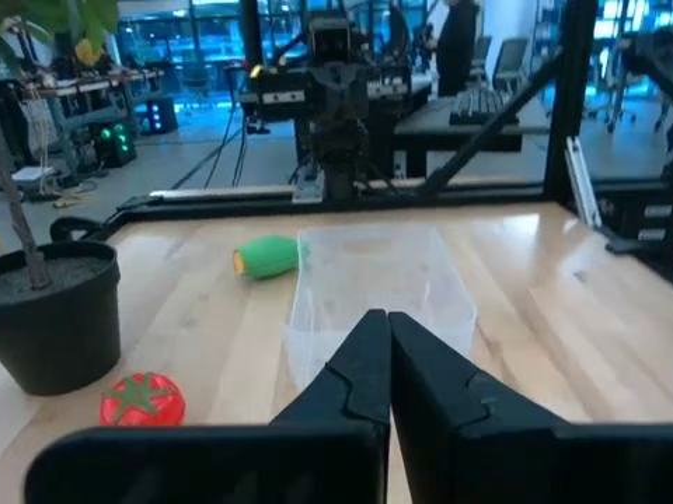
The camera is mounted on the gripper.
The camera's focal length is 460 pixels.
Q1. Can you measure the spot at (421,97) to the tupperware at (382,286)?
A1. They're about 99.7 centimeters apart.

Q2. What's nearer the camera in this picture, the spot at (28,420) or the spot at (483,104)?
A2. The spot at (28,420) is nearer the lens.

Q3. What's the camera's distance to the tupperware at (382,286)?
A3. Around 49.4 centimeters.

